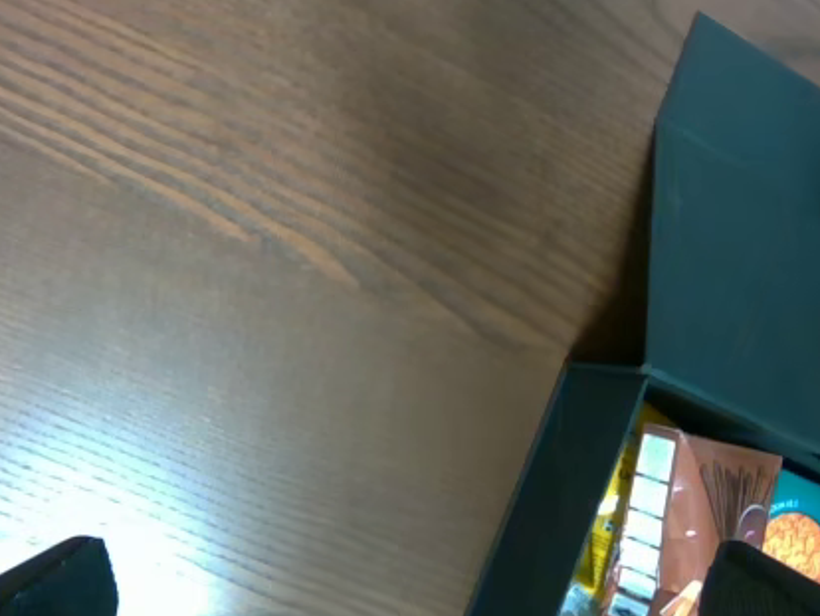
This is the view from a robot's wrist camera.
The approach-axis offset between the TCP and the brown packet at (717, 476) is 19 centimeters.
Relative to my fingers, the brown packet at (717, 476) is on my right.
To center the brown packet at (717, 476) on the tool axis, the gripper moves 16 centimeters to the right and 13 centimeters down.
